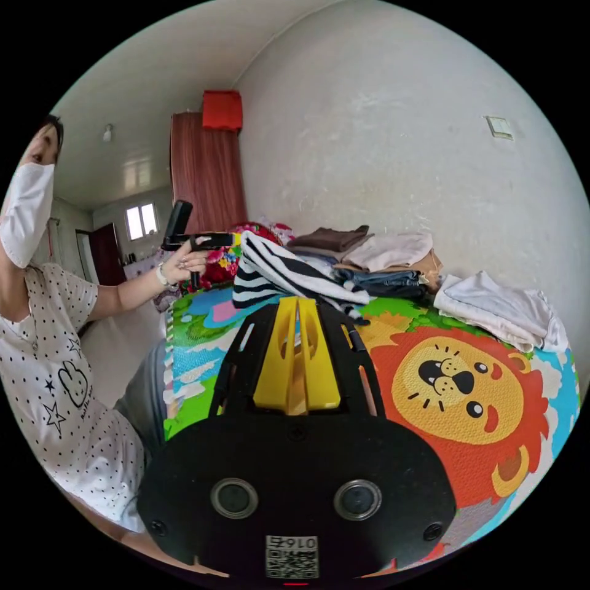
Work out how far the surface at (430, 351) is from the camera's viewpoint. Measure in cm. Just the number.
Answer:
33.2
How far into the scene is the surface at (198, 190), counting from the camera? Measure in cm. Just the number.
Answer:
147.4
From the camera, how far is the surface at (385, 233)? Measure in cm. Just the number.
Answer:
90.2
